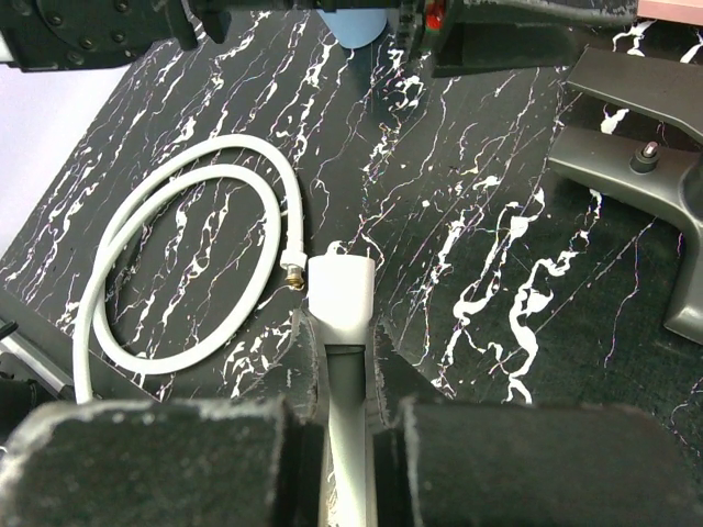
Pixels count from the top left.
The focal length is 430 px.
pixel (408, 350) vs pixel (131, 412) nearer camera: pixel (131, 412)
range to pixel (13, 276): 59.5 cm
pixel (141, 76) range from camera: 67.3 cm
